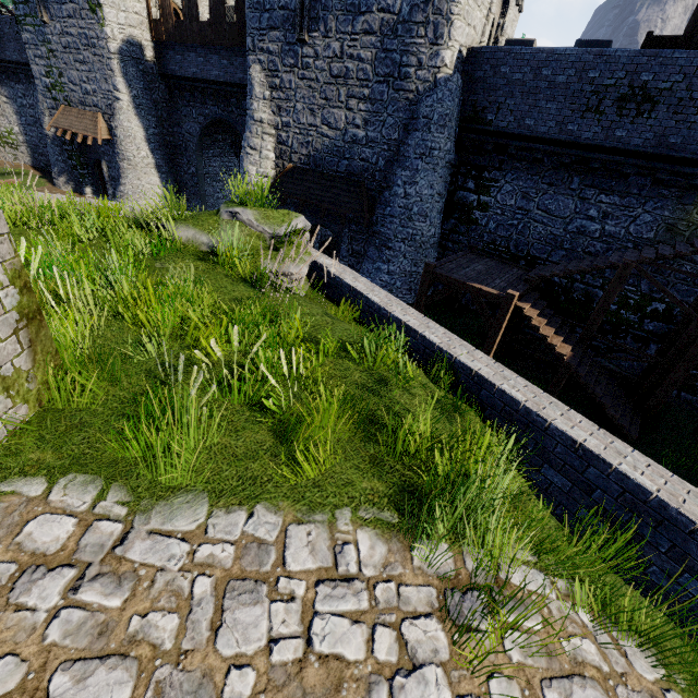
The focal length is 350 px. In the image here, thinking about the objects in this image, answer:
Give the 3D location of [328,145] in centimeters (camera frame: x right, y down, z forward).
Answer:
(-94, -944, 1620)

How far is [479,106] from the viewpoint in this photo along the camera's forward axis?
13.9m

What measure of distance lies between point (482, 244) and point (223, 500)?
16.4 meters

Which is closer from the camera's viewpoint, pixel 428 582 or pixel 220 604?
pixel 220 604

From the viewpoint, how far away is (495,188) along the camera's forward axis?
592 inches

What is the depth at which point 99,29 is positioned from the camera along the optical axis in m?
19.9

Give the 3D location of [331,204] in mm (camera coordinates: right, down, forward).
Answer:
(-849, -6819, 16469)

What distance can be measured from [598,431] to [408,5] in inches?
621

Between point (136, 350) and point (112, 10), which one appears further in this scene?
point (112, 10)

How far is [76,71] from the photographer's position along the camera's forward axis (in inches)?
872

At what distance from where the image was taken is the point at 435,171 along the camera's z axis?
47.2 feet

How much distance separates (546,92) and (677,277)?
318 inches

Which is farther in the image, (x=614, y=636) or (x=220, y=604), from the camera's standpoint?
(x=614, y=636)

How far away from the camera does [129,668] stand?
1.93m

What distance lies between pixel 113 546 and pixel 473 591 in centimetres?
255

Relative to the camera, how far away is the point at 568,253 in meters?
14.2

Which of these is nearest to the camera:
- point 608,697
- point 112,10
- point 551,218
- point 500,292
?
point 608,697

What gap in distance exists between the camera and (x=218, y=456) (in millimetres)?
3164

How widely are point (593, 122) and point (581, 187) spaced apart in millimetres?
2083

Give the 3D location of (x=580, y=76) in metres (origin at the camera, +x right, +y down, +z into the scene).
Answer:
(7.81, -9.17, 11.77)

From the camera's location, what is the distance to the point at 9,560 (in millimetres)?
2275

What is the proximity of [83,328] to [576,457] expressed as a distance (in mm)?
6170

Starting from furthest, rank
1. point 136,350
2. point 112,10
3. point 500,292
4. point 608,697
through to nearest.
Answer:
point 112,10
point 500,292
point 136,350
point 608,697
